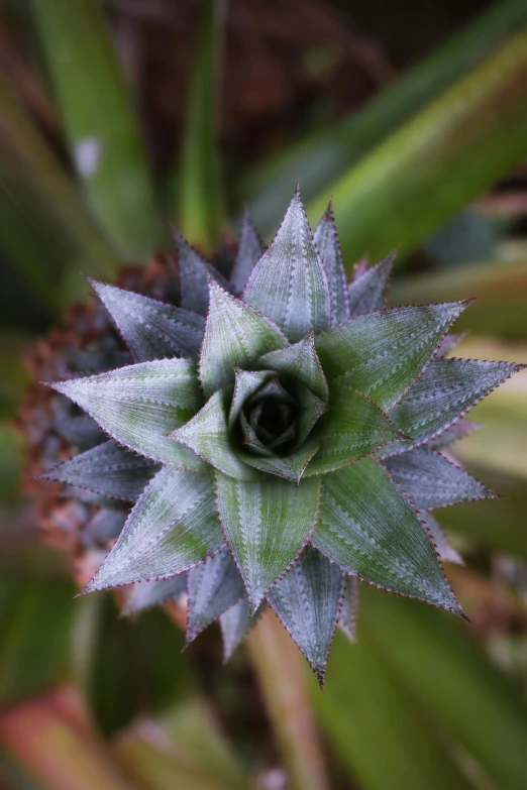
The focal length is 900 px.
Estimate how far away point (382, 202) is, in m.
0.315
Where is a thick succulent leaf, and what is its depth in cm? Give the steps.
Position in the image: (378, 535)
Endpoints: (325, 476), (458, 613)
Size in the image = sqrt((458 - 325)^2 + (613 - 476)^2) = 191 px
Real size ≈ 4.3 cm
Depth = focal length * real size / size in the image = 900 * 4.3 / 191 = 20.3 cm
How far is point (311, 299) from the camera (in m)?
0.213
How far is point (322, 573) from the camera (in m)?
0.216
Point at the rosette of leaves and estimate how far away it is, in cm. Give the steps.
Position in the image: (278, 438)
Endpoints: (189, 640), (330, 208)
Size in the image = sqrt((330 - 189)^2 + (640 - 208)^2) = 454 px
Real size ≈ 10.6 cm
Depth = focal length * real size / size in the image = 900 * 10.6 / 454 = 21.0 cm
